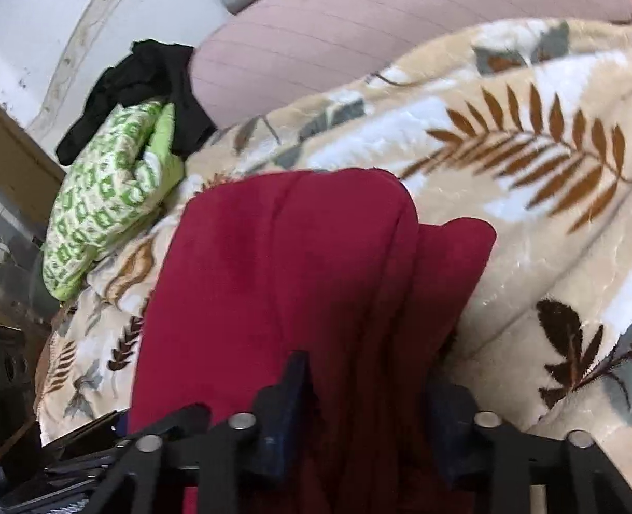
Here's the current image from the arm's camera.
Q1. Of the two, the black garment at pixel [146, 82] and the point at [359, 41], which one is farther back?
A1. the black garment at pixel [146, 82]

Q2. Is the point at [543, 117] in front of the point at [161, 221], as seen from the camera?
A2. yep

Q3. The point at [131, 185] — depth? Answer in centimetres.
A3. approximately 42.3 centimetres

Q4. Which has the larger depth value, the green patterned cloth at pixel [106, 200] or the point at [444, 161]?
A4. the green patterned cloth at pixel [106, 200]

Q5. How far from the camera would you say the point at [478, 320] is? Answer in centimetres.
A5. approximately 13.9 centimetres

